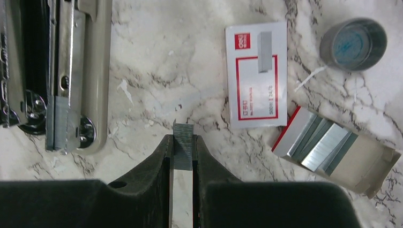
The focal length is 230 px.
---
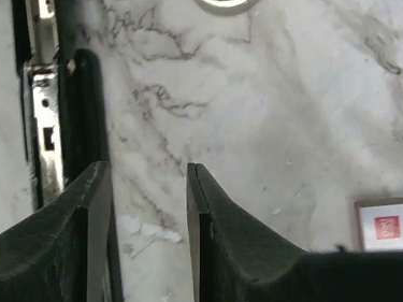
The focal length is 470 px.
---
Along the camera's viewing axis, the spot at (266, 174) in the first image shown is 7.2 inches out.
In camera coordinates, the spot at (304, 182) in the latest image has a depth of 8.7 inches.
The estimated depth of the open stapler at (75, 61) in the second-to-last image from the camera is 5.8 inches.
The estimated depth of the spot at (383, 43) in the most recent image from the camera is 8.2 inches.
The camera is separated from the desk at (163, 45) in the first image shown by 6.5 inches.
